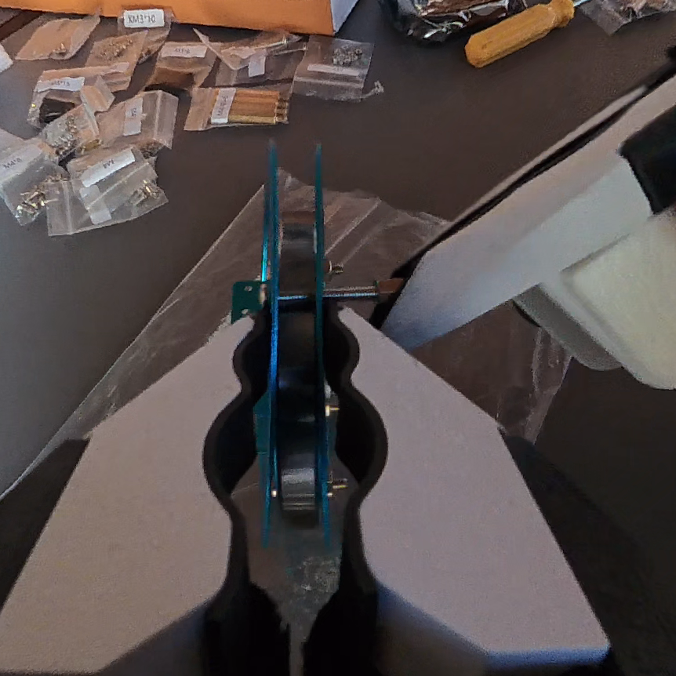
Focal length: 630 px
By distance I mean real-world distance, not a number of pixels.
The distance separating the spot at pixel 360,207 and the spot at pixel 132,339 is roughly 5.0 in.
Depth comparison of the spot at pixel 204,351 and the spot at pixel 88,294: the farther is the spot at pixel 88,294.
When the spot at pixel 397,316 and the spot at pixel 132,339 are compared by distance to the camera, the closer is the spot at pixel 397,316.
The straight-line distance between the spot at pixel 211,71 and the spot at pixel 397,316 is 12.4 in.
From the viewpoint of this photo, the spot at pixel 211,71 is 15.8 in away.
The estimated depth of the spot at pixel 360,207 from the camera is 12.5 in.
distance from the spot at pixel 204,351 to the spot at pixel 535,254 is roughly 2.7 in
The spot at pixel 535,254 sits 5.2 in from the camera.
